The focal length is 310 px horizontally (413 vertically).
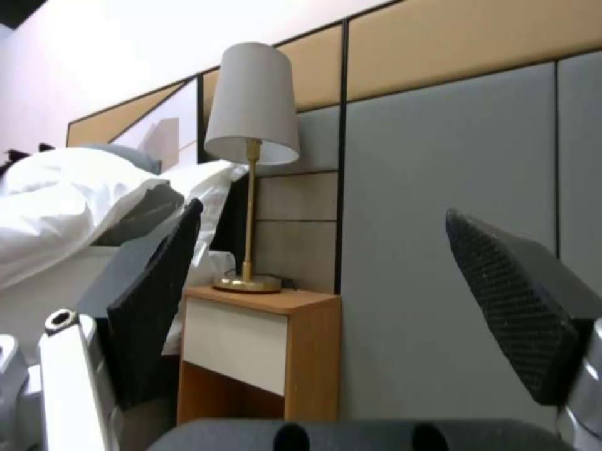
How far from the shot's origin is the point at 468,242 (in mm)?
111

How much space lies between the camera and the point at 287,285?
100.9cm

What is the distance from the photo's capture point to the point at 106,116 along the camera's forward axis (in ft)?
5.69

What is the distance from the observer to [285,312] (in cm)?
66.4

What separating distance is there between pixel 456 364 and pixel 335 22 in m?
0.83

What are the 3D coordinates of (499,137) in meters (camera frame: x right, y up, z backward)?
(0.470, 0.157, -0.723)

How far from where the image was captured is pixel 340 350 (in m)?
0.89

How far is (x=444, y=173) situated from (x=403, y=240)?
0.543 feet

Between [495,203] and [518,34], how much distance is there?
12.03 inches

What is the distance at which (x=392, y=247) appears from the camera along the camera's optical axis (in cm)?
83.8

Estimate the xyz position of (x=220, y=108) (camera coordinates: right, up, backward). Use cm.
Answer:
(-22.0, 23.8, -82.4)

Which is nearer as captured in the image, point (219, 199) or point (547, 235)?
point (547, 235)

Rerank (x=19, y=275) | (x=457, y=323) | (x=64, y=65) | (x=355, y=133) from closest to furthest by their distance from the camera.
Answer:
1. (x=19, y=275)
2. (x=457, y=323)
3. (x=355, y=133)
4. (x=64, y=65)

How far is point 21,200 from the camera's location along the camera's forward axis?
631mm

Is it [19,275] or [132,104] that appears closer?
[19,275]

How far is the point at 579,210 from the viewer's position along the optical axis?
0.64 m

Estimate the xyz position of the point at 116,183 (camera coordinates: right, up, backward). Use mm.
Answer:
(-462, 79, -758)

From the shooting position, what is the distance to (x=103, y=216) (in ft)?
2.29

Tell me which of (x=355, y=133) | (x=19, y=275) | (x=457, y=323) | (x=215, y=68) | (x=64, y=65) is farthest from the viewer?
(x=64, y=65)

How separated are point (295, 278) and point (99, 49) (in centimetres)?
175.5

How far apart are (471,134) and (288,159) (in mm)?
510

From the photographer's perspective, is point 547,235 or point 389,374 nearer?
point 547,235

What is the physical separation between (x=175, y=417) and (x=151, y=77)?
1240 mm
